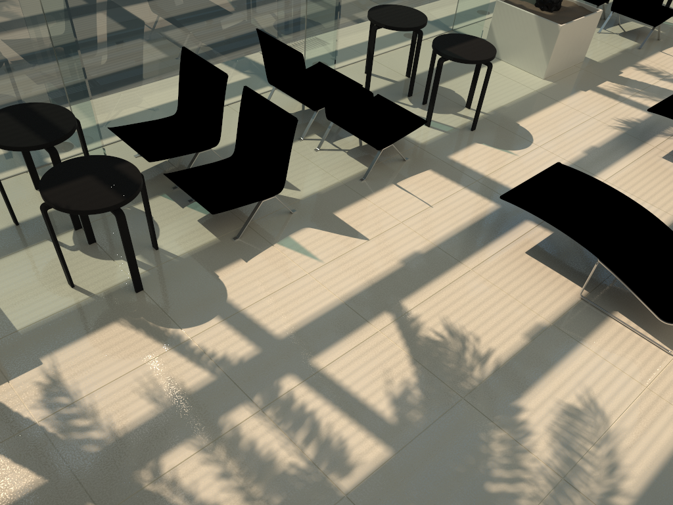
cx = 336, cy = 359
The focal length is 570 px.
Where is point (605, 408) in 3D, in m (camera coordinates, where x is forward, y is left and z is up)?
(4.04, -1.90, -0.34)

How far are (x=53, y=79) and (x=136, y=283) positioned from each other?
2.19 metres

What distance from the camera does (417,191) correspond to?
560 centimetres

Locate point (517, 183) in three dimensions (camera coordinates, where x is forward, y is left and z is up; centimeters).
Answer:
(583, -184, 179)

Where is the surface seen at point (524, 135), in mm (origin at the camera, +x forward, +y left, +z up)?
(6472, -2119, 2522)

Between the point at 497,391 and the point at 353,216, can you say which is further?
the point at 353,216

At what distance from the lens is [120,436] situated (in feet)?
11.8

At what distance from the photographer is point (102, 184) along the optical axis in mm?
3991

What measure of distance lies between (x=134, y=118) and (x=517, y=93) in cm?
460

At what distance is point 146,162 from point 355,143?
215 centimetres

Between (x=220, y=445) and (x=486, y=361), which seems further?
(x=486, y=361)

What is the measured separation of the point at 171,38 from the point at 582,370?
4.82m

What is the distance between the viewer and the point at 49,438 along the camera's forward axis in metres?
3.56

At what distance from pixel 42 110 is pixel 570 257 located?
15.1ft

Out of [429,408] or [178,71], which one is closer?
[429,408]

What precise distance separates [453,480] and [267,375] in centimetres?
143

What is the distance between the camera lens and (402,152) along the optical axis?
605 cm

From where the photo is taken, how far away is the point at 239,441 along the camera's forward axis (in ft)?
11.9

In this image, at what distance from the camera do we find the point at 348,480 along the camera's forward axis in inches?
139

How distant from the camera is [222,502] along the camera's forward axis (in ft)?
11.0

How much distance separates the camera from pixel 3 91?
4.78 meters

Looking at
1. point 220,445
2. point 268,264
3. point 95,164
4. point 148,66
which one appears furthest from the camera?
point 148,66

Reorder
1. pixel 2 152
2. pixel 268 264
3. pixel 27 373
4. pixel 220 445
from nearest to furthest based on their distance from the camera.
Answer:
pixel 220 445 → pixel 27 373 → pixel 268 264 → pixel 2 152
